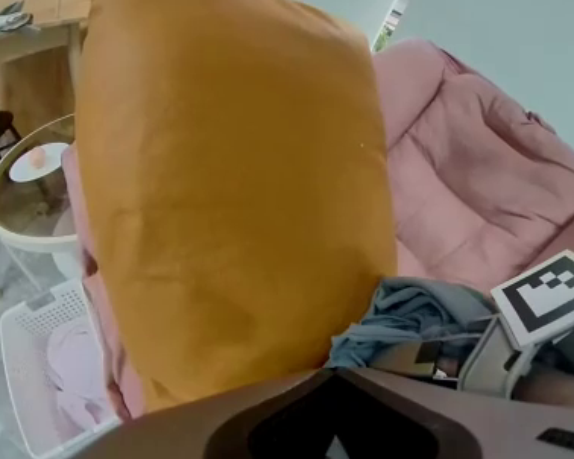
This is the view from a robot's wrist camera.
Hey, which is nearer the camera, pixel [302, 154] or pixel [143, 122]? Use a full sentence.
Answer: Between pixel [302, 154] and pixel [143, 122], the lens is nearest to pixel [143, 122].
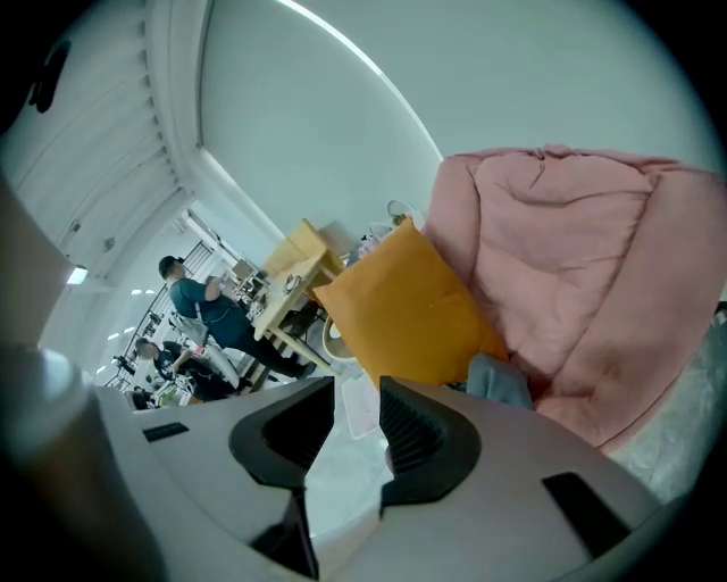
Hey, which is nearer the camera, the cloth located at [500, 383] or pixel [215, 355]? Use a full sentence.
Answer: Between the cloth located at [500, 383] and pixel [215, 355], the lens is nearest to the cloth located at [500, 383].
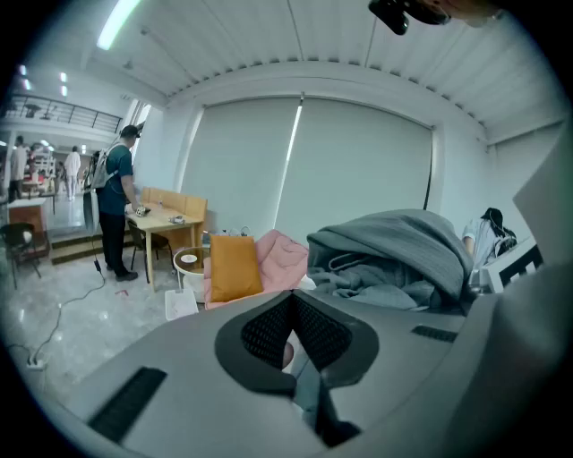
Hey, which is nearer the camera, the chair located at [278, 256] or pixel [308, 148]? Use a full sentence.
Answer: Between the chair located at [278, 256] and pixel [308, 148], the lens is nearest to the chair located at [278, 256].
